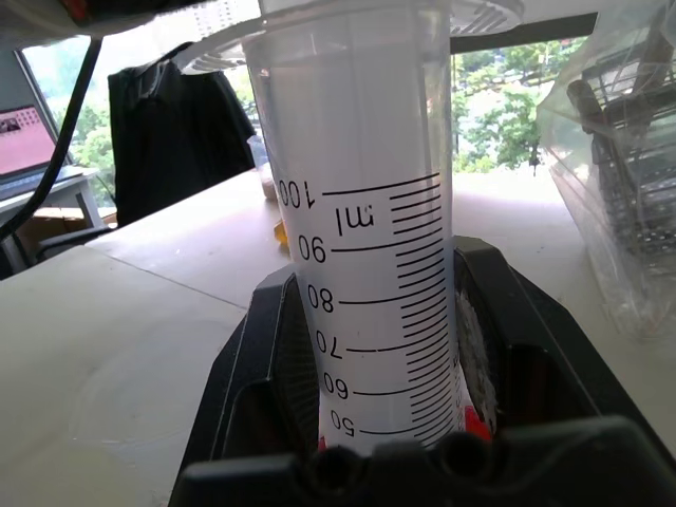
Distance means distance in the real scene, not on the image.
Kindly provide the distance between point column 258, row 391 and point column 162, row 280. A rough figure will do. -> 16 inches
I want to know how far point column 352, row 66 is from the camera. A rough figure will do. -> 3 inches
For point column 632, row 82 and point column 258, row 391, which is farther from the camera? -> point column 632, row 82
